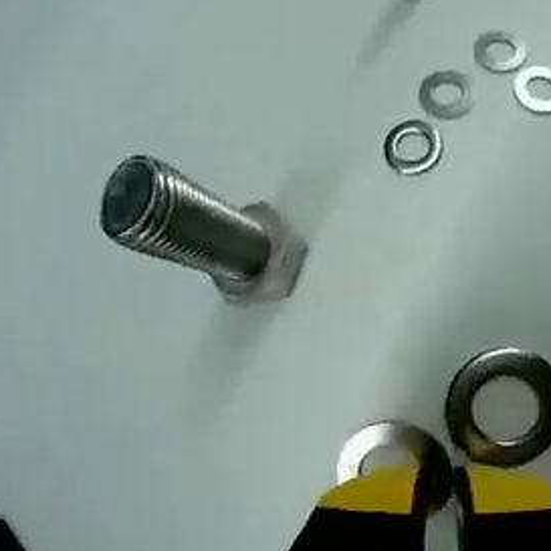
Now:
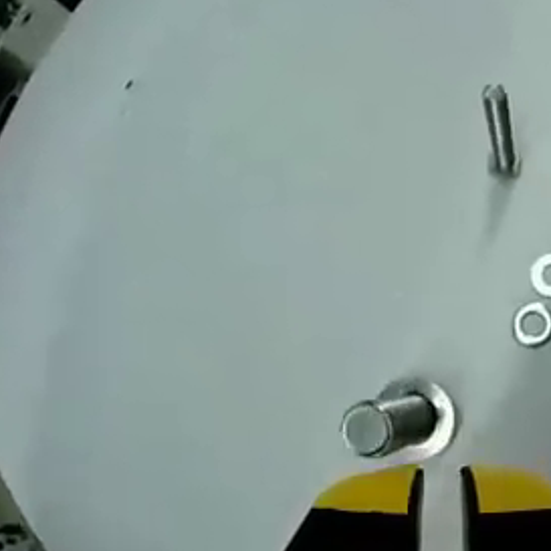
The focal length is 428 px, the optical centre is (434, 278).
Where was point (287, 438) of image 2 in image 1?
[109, 287]
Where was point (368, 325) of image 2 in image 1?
[214, 145]
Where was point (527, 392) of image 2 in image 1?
[393, 234]
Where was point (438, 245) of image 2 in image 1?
[314, 57]
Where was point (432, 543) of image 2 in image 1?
[252, 442]
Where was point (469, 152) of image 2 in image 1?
out of view
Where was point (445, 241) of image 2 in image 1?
[322, 53]
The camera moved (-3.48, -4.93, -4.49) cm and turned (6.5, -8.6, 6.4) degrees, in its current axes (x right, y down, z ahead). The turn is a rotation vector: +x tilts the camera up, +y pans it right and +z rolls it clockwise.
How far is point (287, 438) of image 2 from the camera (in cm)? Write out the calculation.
In image 1: (109, 287)
Lens distortion: too large to triangulate
Estimated depth: about 20.2 cm
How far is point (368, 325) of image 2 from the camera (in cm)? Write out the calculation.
In image 1: (214, 145)
Lens distortion: too large to triangulate
Estimated depth: about 20.7 cm
